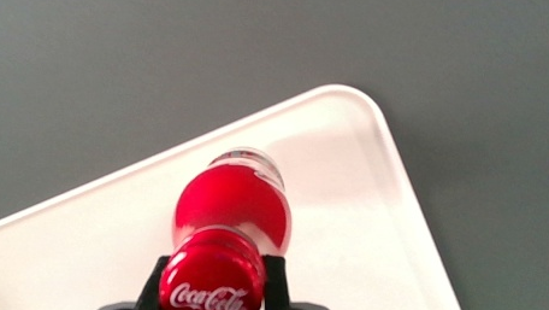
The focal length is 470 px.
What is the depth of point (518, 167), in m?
0.33
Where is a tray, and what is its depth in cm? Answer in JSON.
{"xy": [76, 253], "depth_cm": 38.4}
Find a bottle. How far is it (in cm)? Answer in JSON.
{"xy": [231, 212], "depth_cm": 17.7}
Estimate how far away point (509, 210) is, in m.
0.34
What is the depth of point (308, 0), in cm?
32.5
